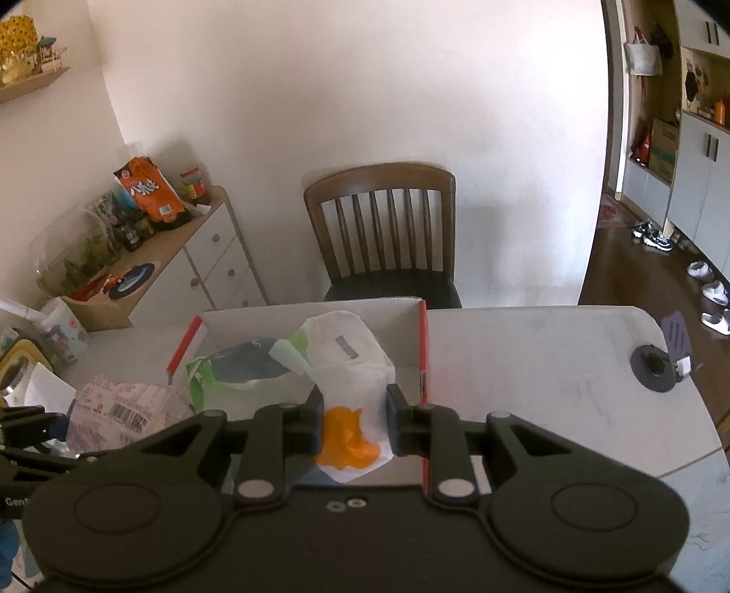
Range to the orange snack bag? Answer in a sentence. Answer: It's 82.2 cm away.
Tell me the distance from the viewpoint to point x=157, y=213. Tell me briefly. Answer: Close to 87.1 cm.
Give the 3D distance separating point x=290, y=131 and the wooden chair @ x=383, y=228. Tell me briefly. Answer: Looks like 42.9 cm.
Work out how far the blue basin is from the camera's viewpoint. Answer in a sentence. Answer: I don't see the blue basin anywhere in the frame.
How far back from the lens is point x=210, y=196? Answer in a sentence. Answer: It's about 102.1 cm away.
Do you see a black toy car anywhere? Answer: no
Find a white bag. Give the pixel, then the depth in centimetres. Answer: x=351, y=364, 13.4 cm
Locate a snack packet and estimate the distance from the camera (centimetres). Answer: x=113, y=410, 17.0 cm
